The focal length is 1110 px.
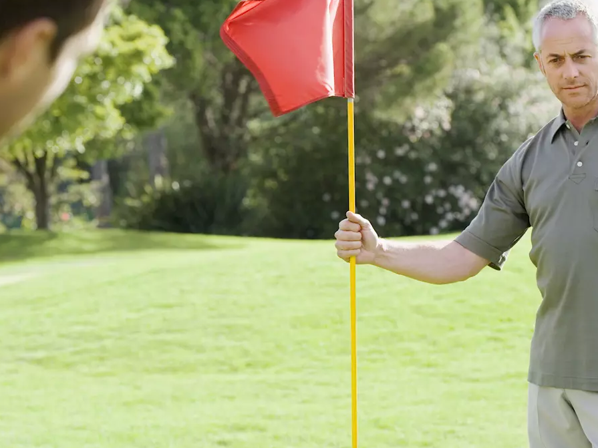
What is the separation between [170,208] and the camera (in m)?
24.9

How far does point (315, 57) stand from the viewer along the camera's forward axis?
14.3 feet

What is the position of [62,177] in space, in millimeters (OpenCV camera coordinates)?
(-6962, -1377, 32790)

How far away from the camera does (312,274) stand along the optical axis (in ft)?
39.7

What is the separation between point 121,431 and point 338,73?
4.17m

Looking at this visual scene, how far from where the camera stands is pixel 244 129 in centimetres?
2949

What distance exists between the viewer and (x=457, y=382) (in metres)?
9.21

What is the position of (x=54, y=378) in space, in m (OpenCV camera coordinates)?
(-2.14, 1.36, 9.78)

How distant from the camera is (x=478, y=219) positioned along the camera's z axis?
3792mm

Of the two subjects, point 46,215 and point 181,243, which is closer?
point 181,243

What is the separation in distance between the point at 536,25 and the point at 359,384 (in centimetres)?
608

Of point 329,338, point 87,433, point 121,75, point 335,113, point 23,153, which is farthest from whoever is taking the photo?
point 335,113

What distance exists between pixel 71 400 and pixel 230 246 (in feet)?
38.4

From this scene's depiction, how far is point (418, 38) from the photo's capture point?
86.0 ft

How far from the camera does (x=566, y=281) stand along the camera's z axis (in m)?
3.39

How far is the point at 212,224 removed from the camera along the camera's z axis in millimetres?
25086

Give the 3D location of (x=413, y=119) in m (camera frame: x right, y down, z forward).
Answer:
(2.70, -2.48, 26.19)

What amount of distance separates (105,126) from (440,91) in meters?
9.29

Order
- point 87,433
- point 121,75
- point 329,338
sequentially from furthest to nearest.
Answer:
1. point 121,75
2. point 329,338
3. point 87,433

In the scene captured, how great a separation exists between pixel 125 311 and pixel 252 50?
7431 mm

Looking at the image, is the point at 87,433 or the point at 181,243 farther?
the point at 181,243

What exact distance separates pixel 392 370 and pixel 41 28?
876 cm

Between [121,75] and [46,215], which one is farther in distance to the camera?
[46,215]
